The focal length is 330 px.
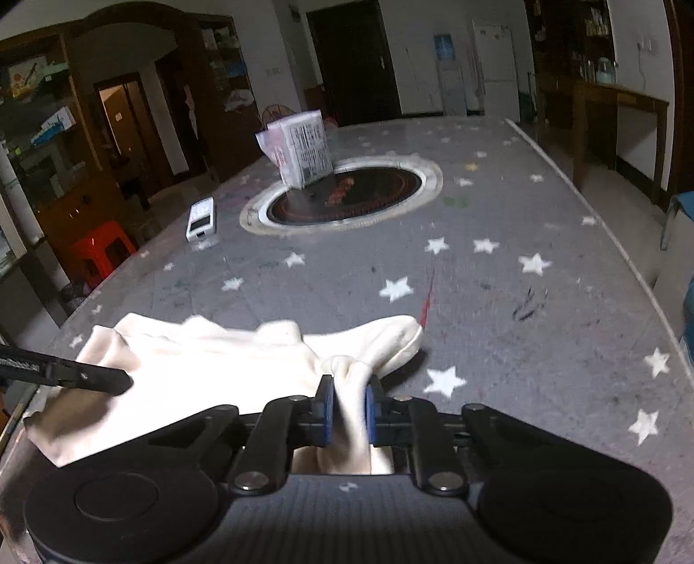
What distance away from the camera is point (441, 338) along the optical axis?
210 millimetres

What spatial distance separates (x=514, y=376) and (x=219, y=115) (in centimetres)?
399.0

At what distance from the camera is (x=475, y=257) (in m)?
0.277

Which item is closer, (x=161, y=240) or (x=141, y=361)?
(x=141, y=361)

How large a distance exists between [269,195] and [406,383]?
0.456 m

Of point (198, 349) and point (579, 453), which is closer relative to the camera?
point (579, 453)

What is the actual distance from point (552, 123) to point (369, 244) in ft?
13.697

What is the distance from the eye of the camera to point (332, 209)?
439mm

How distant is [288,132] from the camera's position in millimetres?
488

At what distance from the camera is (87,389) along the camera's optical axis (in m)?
0.169

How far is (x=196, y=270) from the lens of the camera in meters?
0.368

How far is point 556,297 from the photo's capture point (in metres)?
0.216

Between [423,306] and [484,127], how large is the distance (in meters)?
0.687

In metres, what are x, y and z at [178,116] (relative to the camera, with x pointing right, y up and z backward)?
(-2.351, 2.372, -3.820)

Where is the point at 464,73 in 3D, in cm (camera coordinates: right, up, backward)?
(156.0, 284.5, -362.5)

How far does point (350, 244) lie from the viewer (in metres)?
0.340

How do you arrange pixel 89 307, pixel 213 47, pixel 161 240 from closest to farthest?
pixel 89 307
pixel 161 240
pixel 213 47

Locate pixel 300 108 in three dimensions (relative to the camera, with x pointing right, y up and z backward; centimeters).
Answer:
(-57.9, 219.4, -375.6)

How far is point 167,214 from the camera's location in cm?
317.9

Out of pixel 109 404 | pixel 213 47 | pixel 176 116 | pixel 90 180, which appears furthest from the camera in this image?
pixel 176 116

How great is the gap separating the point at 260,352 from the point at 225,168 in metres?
3.958

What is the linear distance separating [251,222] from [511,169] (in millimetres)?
401

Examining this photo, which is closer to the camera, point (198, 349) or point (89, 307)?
point (198, 349)
